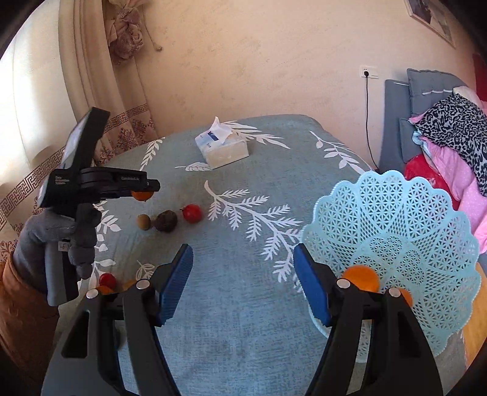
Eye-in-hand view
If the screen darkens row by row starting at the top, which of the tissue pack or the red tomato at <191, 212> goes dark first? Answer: the tissue pack
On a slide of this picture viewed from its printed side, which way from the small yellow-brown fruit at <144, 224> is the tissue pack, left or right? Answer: right
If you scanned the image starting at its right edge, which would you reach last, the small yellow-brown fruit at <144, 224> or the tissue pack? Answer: the small yellow-brown fruit
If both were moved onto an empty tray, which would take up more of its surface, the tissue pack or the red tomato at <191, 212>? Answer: the tissue pack
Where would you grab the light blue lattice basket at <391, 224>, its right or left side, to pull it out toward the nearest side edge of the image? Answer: right
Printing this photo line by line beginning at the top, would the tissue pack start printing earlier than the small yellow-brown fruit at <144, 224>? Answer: yes
